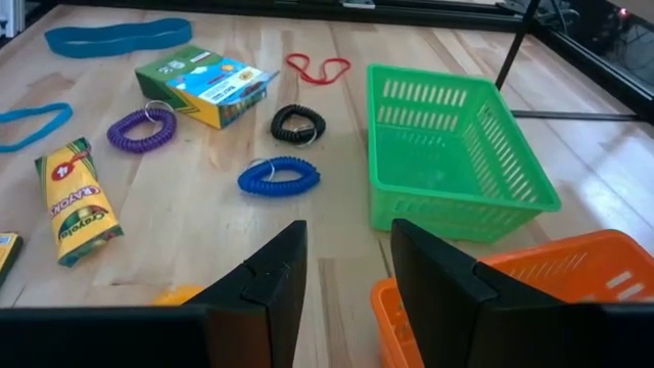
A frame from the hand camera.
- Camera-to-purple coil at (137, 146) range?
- The camera is 0.263 meters from the purple coil at (137, 146).
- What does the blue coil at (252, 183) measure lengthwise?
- 0.059 meters or so.
